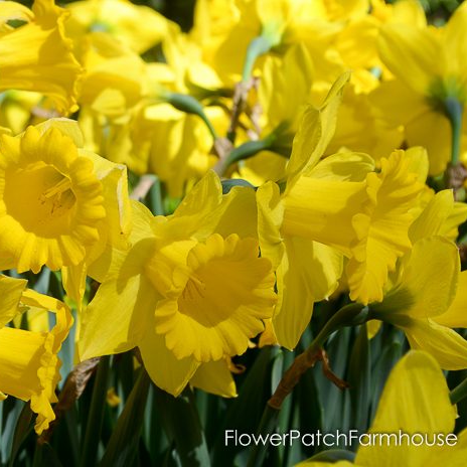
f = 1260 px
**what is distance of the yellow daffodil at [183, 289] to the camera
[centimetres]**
Depth: 41.6 centimetres.

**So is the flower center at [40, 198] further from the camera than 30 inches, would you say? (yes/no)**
No.

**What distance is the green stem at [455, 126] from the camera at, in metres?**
Somewhere near 0.580 metres.

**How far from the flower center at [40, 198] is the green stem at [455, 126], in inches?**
It's about 9.2 inches.

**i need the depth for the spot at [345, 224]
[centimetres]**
I'd estimate 42.1 centimetres.

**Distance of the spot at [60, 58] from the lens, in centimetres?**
Depth: 50.9 centimetres.

